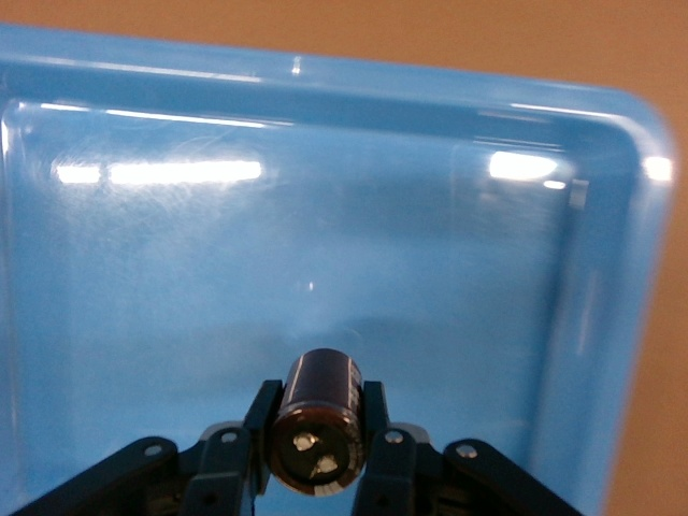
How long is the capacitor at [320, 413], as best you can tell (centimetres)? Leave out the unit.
5.0
